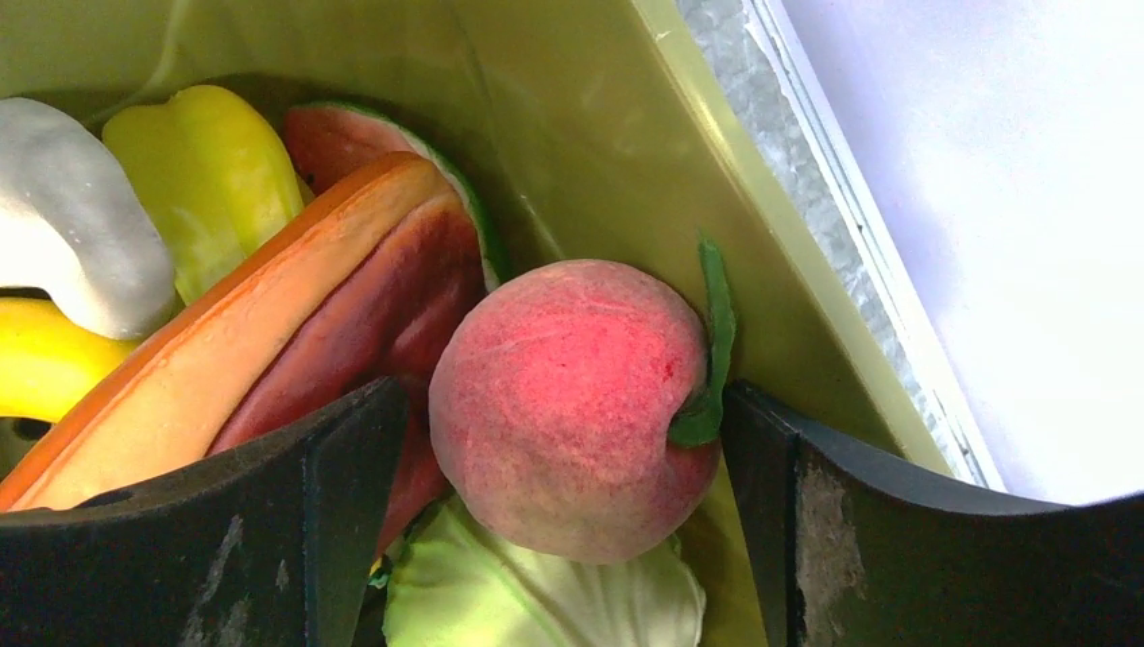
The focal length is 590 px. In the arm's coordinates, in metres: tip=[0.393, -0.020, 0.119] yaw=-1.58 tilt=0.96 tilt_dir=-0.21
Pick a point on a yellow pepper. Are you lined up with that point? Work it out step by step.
Yellow pepper: pixel (203, 175)
Spot straight below the gripper: (560, 394)
Offset right in the image ≈ -0.092 m
Offset up in the image ≈ 0.057 m
Image right, in the arm's axes = (cos(yaw), sin(yaw)) = (cos(-1.58), sin(-1.58)) = (-0.009, -1.000)
Image up, in the arm's axes = (-sin(yaw), cos(yaw)) = (1.000, -0.009)
Move = offset right · image right + offset up · image up = -0.092 · (-0.009, -1.000) + 0.057 · (1.000, -0.009) = (0.058, 0.091) m
Target = tip + move = (0.393, -0.020) + (0.058, 0.091) = (0.451, 0.071) m
Distance to move = √(0.058² + 0.091²) = 0.108 m
Lined up (within 0.02 m)? 0.108 ≥ 0.02, so no
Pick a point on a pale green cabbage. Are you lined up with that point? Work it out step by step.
Pale green cabbage: pixel (540, 600)
Spot straight below the gripper: (560, 394)
Offset right in the image ≈ -0.005 m
Offset up in the image ≈ -0.052 m
Image right, in the arm's axes = (cos(yaw), sin(yaw)) = (cos(-1.58), sin(-1.58)) = (-0.009, -1.000)
Image up, in the arm's axes = (-sin(yaw), cos(yaw)) = (1.000, -0.009)
Move = offset right · image right + offset up · image up = -0.005 · (-0.009, -1.000) + (-0.052) · (1.000, -0.009) = (-0.052, 0.005) m
Target = tip + move = (0.393, -0.020) + (-0.052, 0.005) = (0.341, -0.015) m
Distance to move = √((-0.052)² + 0.005²) = 0.052 m
Lined up (within 0.02 m)? 0.052 ≥ 0.02, so no
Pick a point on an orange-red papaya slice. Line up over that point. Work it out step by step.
Orange-red papaya slice: pixel (270, 364)
Spot straight below the gripper: (560, 394)
Offset right in the image ≈ -0.069 m
Offset up in the image ≈ 0.007 m
Image right, in the arm's axes = (cos(yaw), sin(yaw)) = (cos(-1.58), sin(-1.58)) = (-0.009, -1.000)
Image up, in the arm's axes = (-sin(yaw), cos(yaw)) = (1.000, -0.009)
Move = offset right · image right + offset up · image up = -0.069 · (-0.009, -1.000) + 0.007 · (1.000, -0.009) = (0.008, 0.069) m
Target = tip + move = (0.393, -0.020) + (0.008, 0.069) = (0.401, 0.049) m
Distance to move = √(0.008² + 0.069²) = 0.069 m
Already lined up (within 0.02 m)? 0.069 ≥ 0.02, so no
